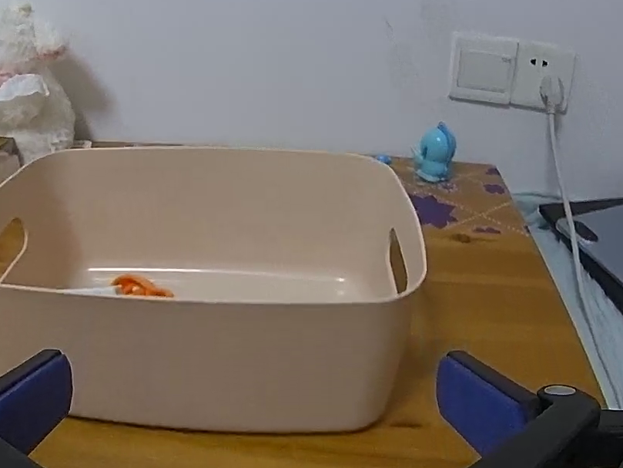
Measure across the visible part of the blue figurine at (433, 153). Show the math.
Actual size: about 7.5 cm
Endpoints: (428, 182), (440, 123)
Size in the image = sqrt((440 - 428)^2 + (182 - 123)^2) = 60 px
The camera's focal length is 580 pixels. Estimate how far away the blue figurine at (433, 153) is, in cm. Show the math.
Distance = focal length * actual size / size in the image = 580 * 7.5 / 60 = 72.5 cm
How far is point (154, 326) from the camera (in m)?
0.300
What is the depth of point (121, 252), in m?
0.517
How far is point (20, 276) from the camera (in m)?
0.434
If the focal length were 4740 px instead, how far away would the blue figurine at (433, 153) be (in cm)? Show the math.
Distance = focal length * actual size / size in the image = 4740 * 7.5 / 60 = 592.5 cm
